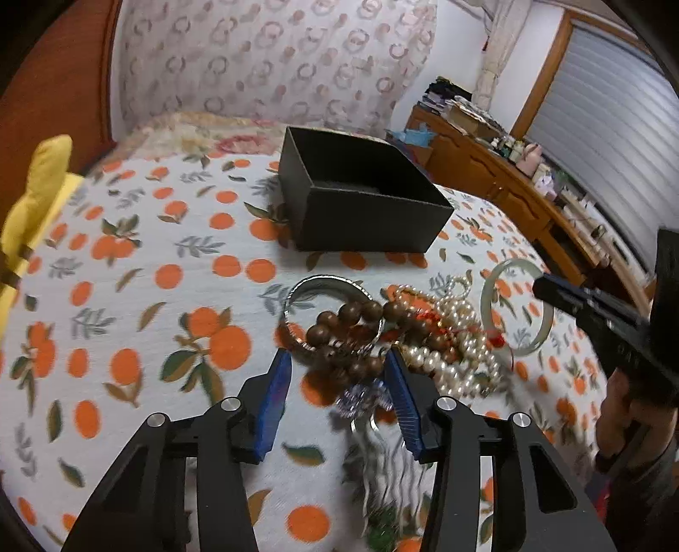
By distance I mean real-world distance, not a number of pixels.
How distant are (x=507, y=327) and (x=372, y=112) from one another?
2.13 meters

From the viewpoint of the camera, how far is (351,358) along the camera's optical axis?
13.5 centimetres

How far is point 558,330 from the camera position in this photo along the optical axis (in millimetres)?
249

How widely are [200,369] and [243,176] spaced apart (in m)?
0.20

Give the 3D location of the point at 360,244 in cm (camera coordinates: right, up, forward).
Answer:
(1.7, 3.6, 20.7)

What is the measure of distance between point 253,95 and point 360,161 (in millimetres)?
1837

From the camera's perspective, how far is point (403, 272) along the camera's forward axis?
0.22 m

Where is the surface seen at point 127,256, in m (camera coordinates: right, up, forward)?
(-0.156, 0.024, 0.144)

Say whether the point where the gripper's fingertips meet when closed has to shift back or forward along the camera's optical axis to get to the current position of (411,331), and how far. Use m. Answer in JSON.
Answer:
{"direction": "forward", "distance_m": 0.024}

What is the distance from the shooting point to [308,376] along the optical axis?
5.45 inches

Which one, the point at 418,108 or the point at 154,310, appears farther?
the point at 418,108

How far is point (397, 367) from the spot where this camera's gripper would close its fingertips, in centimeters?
3.7

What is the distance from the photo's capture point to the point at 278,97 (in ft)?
4.95

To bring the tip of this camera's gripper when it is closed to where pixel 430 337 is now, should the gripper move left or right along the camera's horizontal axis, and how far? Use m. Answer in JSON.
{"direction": "right", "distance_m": 0.058}

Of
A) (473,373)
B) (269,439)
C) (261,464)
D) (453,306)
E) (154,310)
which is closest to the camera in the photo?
(269,439)

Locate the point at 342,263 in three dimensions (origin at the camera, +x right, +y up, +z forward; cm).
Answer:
(0.3, 1.9, 20.1)

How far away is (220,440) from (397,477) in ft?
0.34

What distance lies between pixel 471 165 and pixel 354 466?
1787 millimetres

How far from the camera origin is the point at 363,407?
125mm

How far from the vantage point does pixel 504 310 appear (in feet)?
0.76

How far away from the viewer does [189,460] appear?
90mm

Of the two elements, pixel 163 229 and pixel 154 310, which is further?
pixel 163 229

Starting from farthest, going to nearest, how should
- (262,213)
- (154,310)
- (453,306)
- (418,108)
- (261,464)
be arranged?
(418,108)
(262,213)
(453,306)
(154,310)
(261,464)

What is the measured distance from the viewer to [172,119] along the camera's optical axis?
2.724 feet

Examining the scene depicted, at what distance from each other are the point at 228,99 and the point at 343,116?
0.91 metres

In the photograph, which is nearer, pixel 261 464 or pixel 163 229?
pixel 261 464

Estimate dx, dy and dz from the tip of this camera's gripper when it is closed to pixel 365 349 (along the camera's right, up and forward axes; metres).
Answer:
(0.015, 0.001, 0.012)
